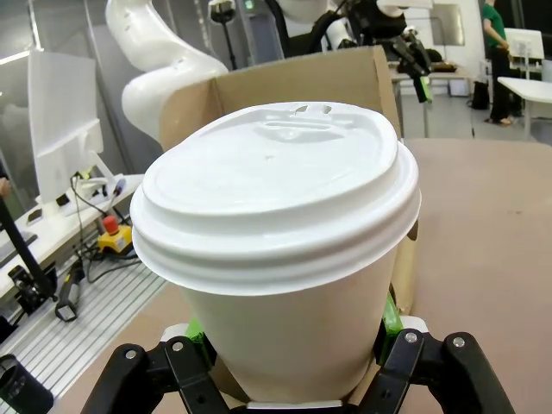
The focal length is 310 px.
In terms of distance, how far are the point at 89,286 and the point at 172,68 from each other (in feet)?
1.75

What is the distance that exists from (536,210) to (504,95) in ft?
13.60

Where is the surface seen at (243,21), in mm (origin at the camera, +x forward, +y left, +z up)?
(4308, 517, 3059)

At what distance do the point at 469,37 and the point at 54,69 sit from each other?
5.80 metres

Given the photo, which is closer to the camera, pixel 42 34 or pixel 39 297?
pixel 39 297

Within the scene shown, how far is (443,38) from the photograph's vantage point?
438.8 cm

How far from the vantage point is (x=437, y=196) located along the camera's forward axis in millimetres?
423

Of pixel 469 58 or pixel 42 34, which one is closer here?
pixel 42 34

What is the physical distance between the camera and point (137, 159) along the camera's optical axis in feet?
11.07

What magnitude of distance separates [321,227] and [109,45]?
3.84 m

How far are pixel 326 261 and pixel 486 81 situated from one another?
5.36 metres

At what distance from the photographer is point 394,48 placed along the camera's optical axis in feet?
1.31

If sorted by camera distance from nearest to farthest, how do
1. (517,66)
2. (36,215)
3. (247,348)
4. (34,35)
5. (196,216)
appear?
(196,216)
(247,348)
(36,215)
(34,35)
(517,66)

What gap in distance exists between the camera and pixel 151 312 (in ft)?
1.09

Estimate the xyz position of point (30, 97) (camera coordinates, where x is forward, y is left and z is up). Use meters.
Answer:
(0.484, 0.520, 0.247)

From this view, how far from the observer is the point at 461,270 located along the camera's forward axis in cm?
28.5

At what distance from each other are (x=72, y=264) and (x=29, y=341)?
0.845 ft

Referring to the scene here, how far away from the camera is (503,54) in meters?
2.81

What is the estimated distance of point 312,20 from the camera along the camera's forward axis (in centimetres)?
50.6

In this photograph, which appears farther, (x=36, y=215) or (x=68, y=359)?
(x=36, y=215)

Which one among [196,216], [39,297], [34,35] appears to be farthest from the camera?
[34,35]

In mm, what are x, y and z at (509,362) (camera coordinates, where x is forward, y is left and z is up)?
(179, -184, -117)

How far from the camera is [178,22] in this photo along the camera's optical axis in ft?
11.01
